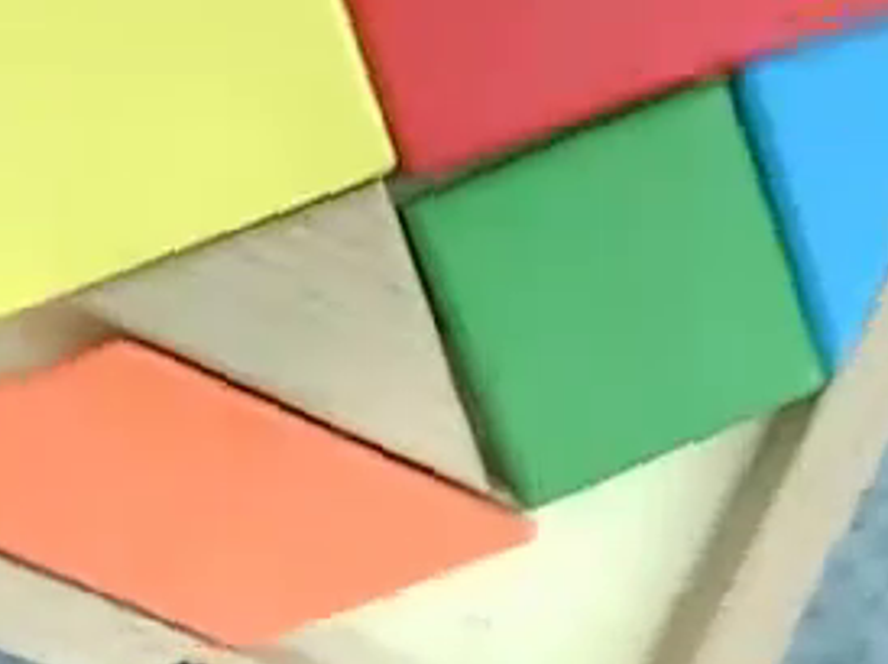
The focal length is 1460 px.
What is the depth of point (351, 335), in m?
0.151
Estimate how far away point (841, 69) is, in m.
0.148
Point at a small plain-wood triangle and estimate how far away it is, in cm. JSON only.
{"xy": [328, 325], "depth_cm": 15.0}
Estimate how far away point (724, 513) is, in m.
0.163
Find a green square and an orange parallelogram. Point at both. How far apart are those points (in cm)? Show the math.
Green square: at (620, 276), depth ≈ 15.0 cm
Orange parallelogram: at (166, 487), depth ≈ 15.2 cm
Difference across the image ≈ 5.2 cm
Depth difference = 15.2 - 15.0 = 0.2 cm
Total distance = sqrt(difference across the image^2 + depth difference^2) = sqrt(5.2^2 + 0.2^2) = 5.2 cm
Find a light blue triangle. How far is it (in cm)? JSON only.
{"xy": [879, 114], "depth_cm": 15.0}
